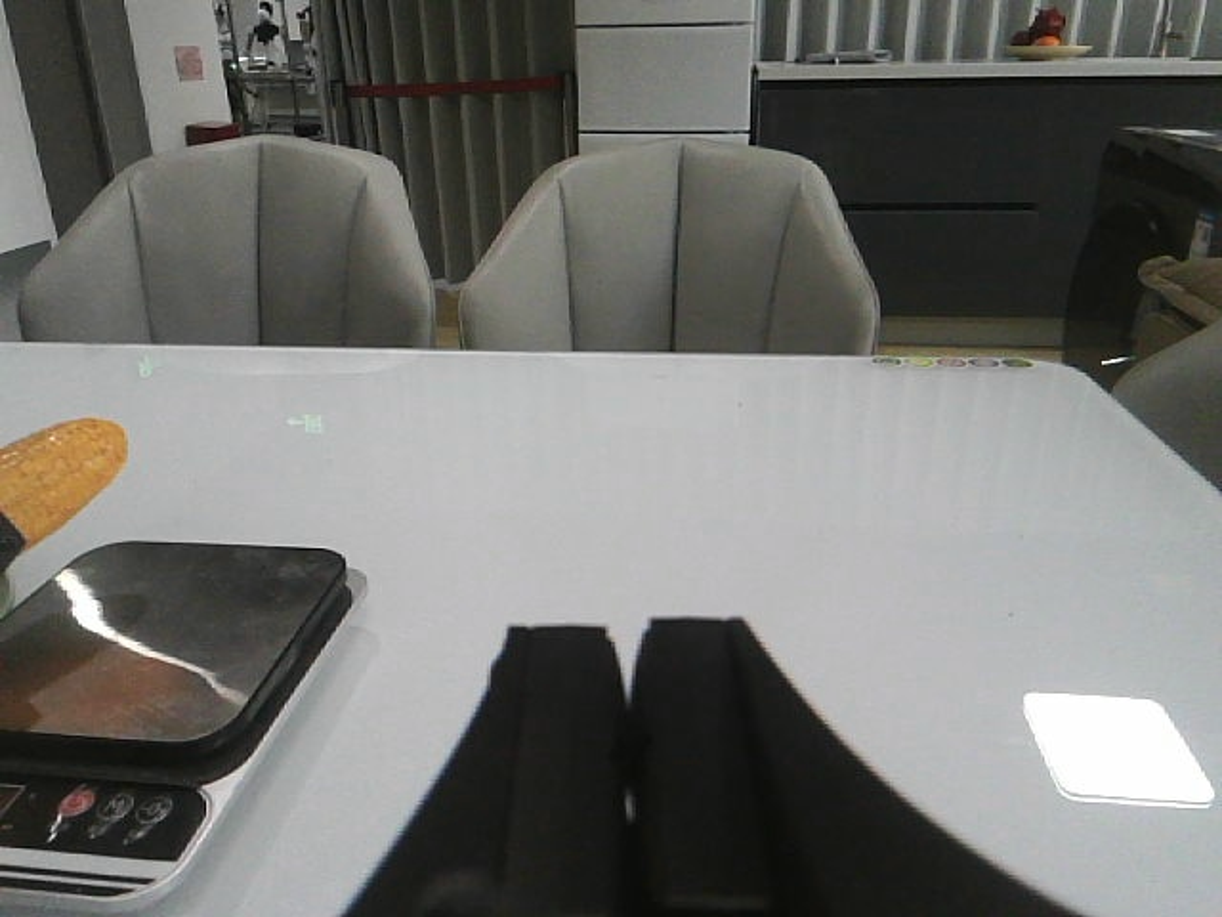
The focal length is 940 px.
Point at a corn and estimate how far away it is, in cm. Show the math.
Pixel: (54, 470)
Edge pixels: (38, 430), (83, 508)
Apparent size = sqrt((83 - 38)^2 + (508 - 430)^2) = 90 px
Actual size ≈ 3.4 cm
Distance = focal length * actual size / apparent size = 940 * 3.4 / 90 = 35.5 cm
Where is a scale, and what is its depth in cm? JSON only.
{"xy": [163, 639], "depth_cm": 39.7}
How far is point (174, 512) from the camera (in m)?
0.594
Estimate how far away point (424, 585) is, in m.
0.505
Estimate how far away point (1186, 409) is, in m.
0.698
